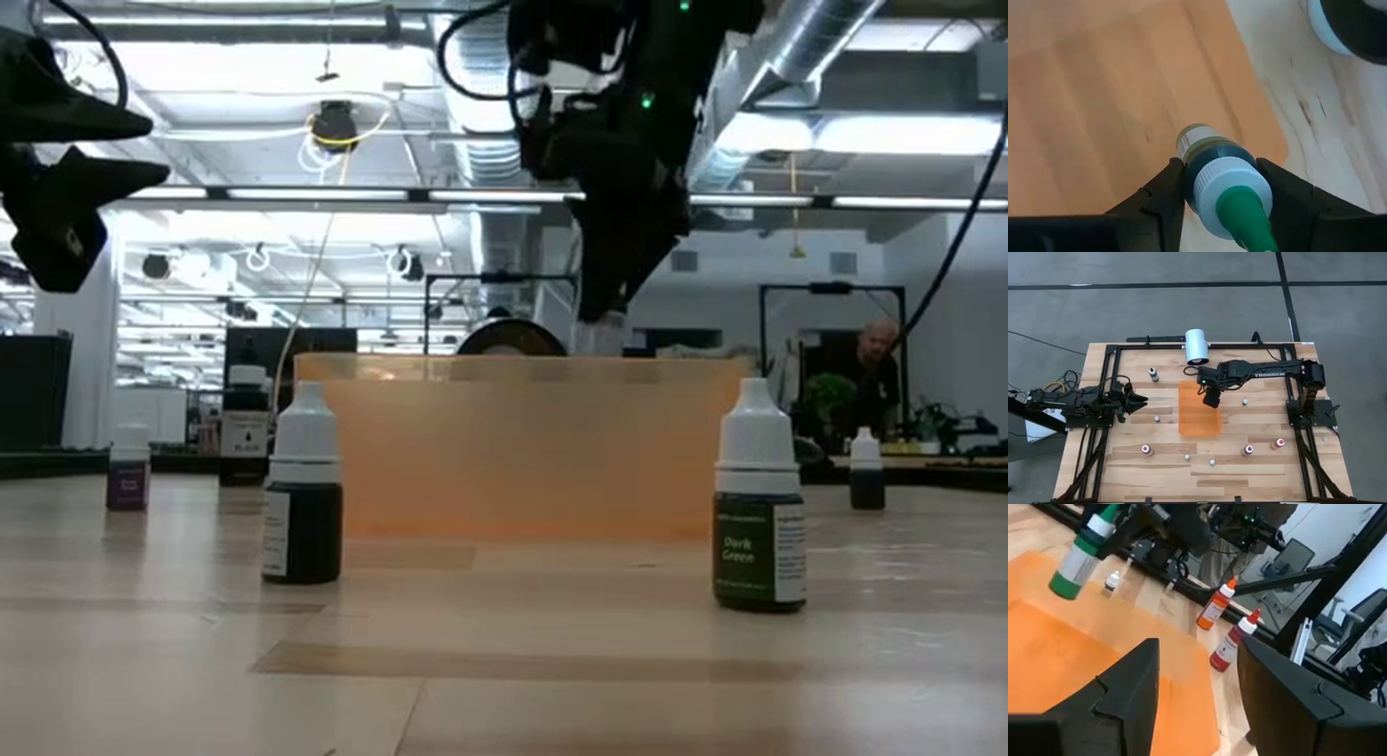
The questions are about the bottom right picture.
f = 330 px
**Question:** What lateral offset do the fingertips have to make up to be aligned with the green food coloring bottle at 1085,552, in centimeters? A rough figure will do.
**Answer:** left 10 cm

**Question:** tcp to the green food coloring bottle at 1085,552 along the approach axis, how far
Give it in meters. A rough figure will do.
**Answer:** 0.25 m

